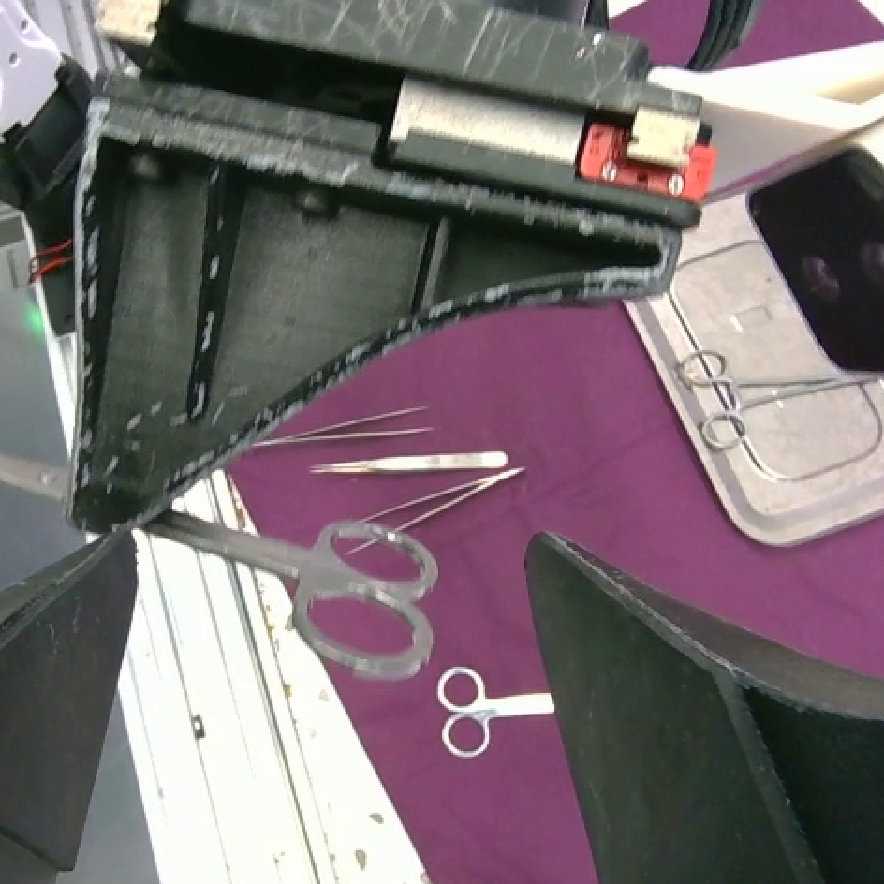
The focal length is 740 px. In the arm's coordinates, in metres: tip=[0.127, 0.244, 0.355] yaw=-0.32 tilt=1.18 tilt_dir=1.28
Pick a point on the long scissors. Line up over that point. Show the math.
Long scissors: pixel (319, 572)
Spot straight below the gripper: (334, 559)
Error right in the image: about -0.003 m
Error up in the image: about -0.003 m
Image right, in the arm's axes = (cos(yaw), sin(yaw)) = (cos(-0.32), sin(-0.32)) = (0.949, -0.315)
Image up, in the arm's axes = (-sin(yaw), cos(yaw)) = (0.315, 0.949)
Move = error right * image right + error up * image up = -0.003 * (0.949, -0.315) + (-0.003) * (0.315, 0.949) = (-0.004, -0.002) m
Goal = tip + move = (0.127, 0.244) + (-0.004, -0.002) = (0.123, 0.242) m
Length of the move = sqrt((-0.004)^2 + (-0.002)^2) = 0.004 m
Lined up to begin with (within 0.02 m)? 0.004 < 0.02, so yes
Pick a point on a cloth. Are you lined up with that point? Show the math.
Cloth: pixel (557, 388)
Spot straight below the gripper: (334, 559)
Error right in the image: about 0.131 m
Error up in the image: about 0.173 m
Image right, in the arm's axes = (cos(yaw), sin(yaw)) = (cos(-0.32), sin(-0.32)) = (0.949, -0.315)
Image up, in the arm's axes = (-sin(yaw), cos(yaw)) = (0.315, 0.949)
Move = error right * image right + error up * image up = 0.131 * (0.949, -0.315) + 0.173 * (0.315, 0.949) = (0.179, 0.123) m
Goal = tip + move = (0.127, 0.244) + (0.179, 0.123) = (0.306, 0.367) m
Length of the move = sqrt(0.179^2 + 0.123^2) = 0.217 m
Lined up (within 0.02 m)? 0.217 >= 0.02, so no
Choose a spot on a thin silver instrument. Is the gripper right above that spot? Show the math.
Thin silver instrument: pixel (703, 369)
Spot straight below the gripper: (334, 559)
Error right in the image: about 0.232 m
Error up in the image: about 0.184 m
Image right, in the arm's axes = (cos(yaw), sin(yaw)) = (cos(-0.32), sin(-0.32)) = (0.949, -0.315)
Image up, in the arm's axes = (-sin(yaw), cos(yaw)) = (0.315, 0.949)
Move = error right * image right + error up * image up = 0.232 * (0.949, -0.315) + 0.184 * (0.315, 0.949) = (0.278, 0.102) m
Goal = tip + move = (0.127, 0.244) + (0.278, 0.102) = (0.405, 0.346) m
Length of the move = sqrt(0.278^2 + 0.102^2) = 0.296 m
Lined up (within 0.02 m)? 0.296 >= 0.02, so no
